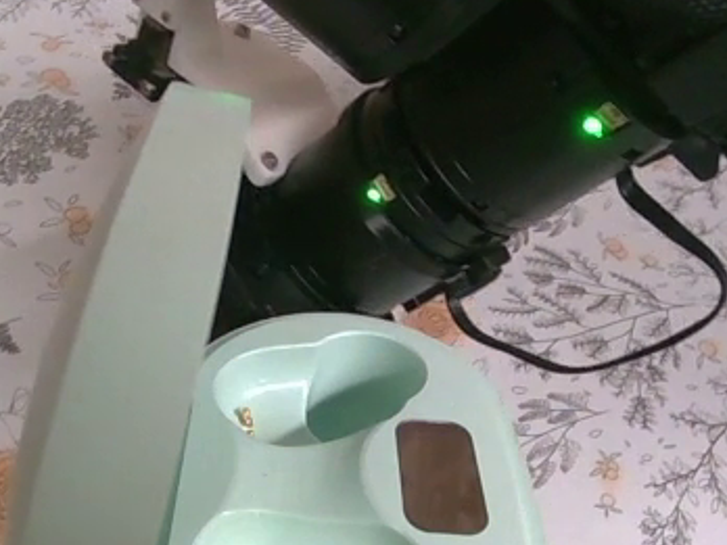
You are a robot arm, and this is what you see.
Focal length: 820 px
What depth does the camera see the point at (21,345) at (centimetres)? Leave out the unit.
31.6
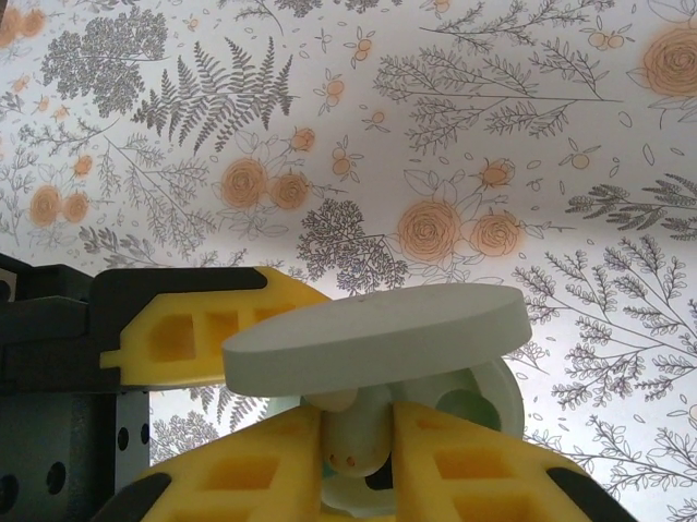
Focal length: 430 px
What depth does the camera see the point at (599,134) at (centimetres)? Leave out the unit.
24.9
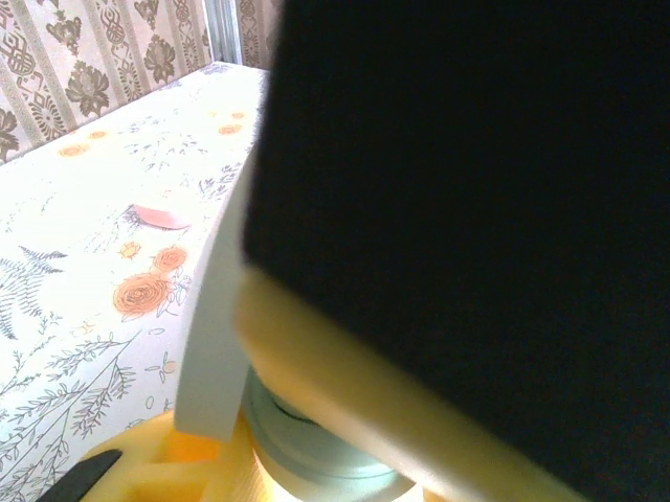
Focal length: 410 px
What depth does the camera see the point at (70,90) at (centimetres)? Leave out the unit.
53.3
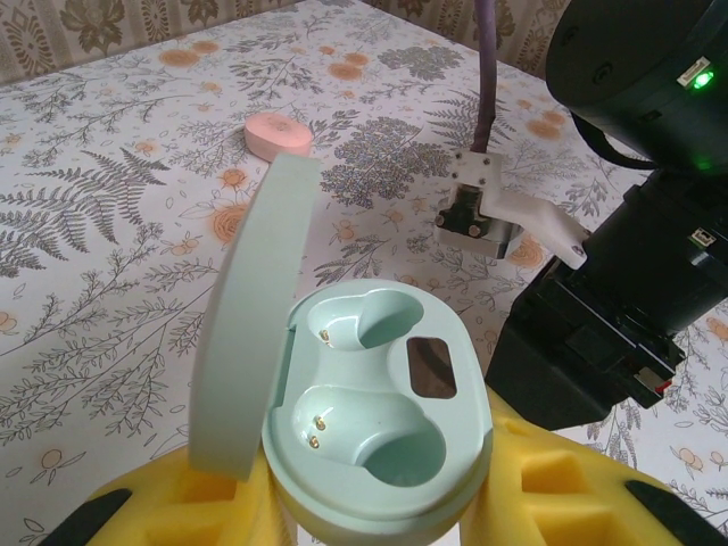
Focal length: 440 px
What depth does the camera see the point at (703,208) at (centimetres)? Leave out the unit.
16.6
